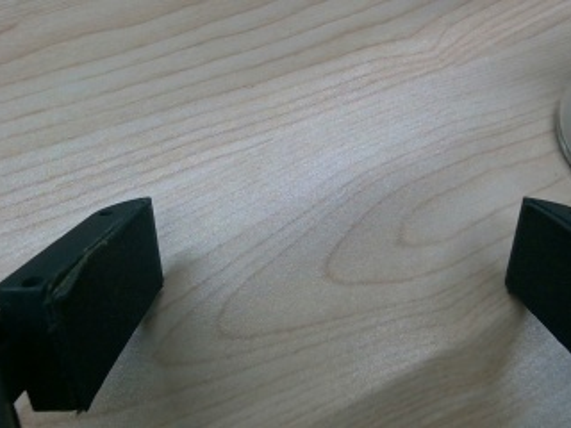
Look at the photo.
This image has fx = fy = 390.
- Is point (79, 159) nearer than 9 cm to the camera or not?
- No.
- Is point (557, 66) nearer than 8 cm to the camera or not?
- No.
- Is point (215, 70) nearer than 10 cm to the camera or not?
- No.
